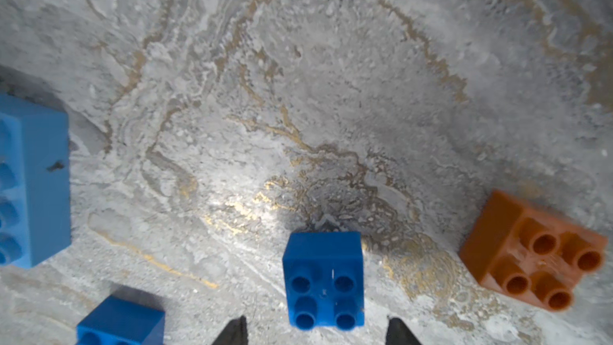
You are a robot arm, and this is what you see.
Tap the blue brick at (322, 280) on its side nearest the light-blue brick at (5, 179). Does it scoot left or right as the camera sees it?
A. left
B. right

B

Which direction, right or left, would you tug the light-blue brick at (5, 179) to get it nearer the middle of the image?
A. left
B. right

B

